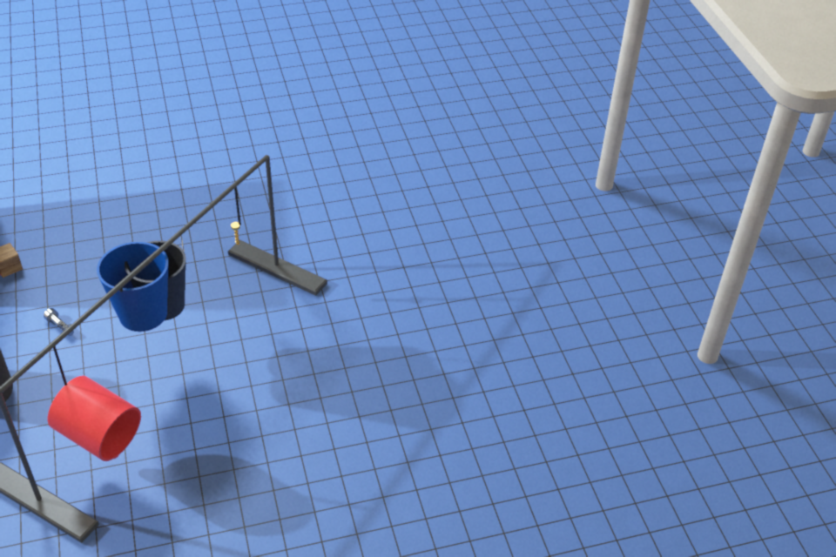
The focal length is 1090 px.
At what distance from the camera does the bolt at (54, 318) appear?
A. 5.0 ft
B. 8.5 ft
A

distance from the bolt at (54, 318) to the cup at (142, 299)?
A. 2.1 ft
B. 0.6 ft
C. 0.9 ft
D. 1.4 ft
C

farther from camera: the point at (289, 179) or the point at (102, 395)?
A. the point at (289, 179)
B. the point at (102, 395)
A

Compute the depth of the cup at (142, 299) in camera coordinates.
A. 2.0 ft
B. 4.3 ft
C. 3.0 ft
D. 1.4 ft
B

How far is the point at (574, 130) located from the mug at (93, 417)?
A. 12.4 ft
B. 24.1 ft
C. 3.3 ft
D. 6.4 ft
C

